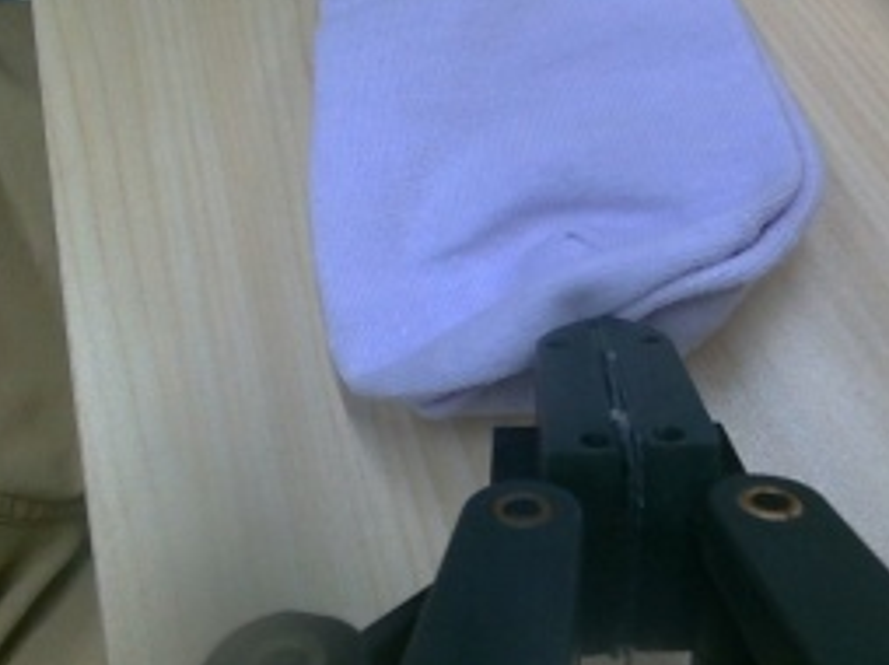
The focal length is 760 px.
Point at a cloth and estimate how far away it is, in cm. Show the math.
Position in the image: (565, 159)
Edge pixels: (314, 170), (814, 146)
Apparent size = √((814 - 314)² + (170 - 146)²) = 501 px
Actual size ≈ 8.7 cm
Distance = focal length · actual size / apparent size = 760 · 8.7 / 501 = 13.2 cm
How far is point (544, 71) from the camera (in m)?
0.144
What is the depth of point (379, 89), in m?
0.148
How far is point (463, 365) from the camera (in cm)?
9.8
